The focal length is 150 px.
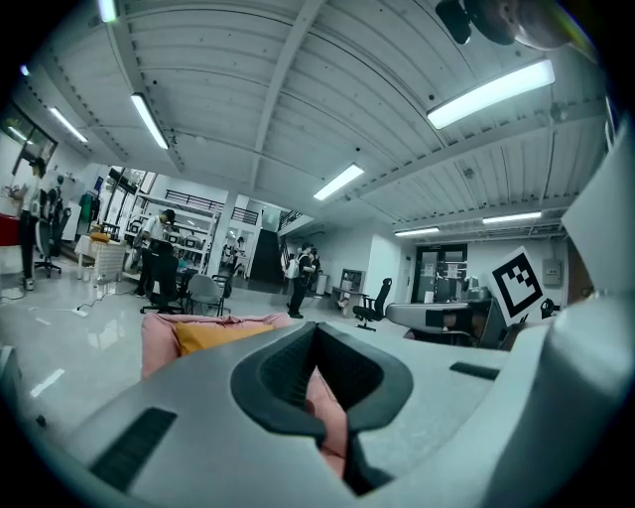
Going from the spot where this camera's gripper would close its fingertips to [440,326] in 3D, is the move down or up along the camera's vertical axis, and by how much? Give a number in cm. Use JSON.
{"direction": "down", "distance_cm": 2.3}

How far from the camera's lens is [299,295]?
318.6 centimetres

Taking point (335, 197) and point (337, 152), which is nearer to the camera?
point (337, 152)

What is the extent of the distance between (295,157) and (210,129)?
144.0 cm

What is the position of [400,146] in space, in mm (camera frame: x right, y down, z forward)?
(1122, -1389, 1591)

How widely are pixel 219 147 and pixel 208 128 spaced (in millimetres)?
471

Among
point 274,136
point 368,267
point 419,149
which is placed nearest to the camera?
point 419,149

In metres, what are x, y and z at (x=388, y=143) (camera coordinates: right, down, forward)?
(0.957, -1.418, 1.607)

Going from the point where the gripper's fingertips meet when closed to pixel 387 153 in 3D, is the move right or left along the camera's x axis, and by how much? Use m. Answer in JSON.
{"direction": "right", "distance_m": 1.006}

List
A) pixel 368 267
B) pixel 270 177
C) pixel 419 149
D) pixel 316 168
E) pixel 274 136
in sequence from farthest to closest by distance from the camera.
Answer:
1. pixel 368 267
2. pixel 270 177
3. pixel 316 168
4. pixel 274 136
5. pixel 419 149

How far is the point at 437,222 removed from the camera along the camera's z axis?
3.030 meters

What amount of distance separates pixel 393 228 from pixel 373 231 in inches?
30.03

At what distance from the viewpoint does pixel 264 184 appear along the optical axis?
10.709 feet

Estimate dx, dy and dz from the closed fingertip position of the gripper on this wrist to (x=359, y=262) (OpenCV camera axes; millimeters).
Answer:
(1224, 276, 3985)

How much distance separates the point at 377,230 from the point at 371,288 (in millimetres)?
1610

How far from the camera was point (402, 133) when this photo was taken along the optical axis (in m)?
1.393

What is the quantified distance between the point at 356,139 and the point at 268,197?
2571 mm

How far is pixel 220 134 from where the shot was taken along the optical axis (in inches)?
68.81

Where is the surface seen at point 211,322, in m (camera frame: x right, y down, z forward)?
(-0.405, 0.282, 0.480)

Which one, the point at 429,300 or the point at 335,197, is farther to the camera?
the point at 335,197

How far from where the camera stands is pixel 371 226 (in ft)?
13.162

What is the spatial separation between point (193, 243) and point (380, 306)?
3.895m

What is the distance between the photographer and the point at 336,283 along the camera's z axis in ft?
15.161

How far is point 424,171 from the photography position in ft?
5.531

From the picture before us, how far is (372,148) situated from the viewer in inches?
69.58

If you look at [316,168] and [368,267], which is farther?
[368,267]

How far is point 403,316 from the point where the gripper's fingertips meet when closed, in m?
0.104
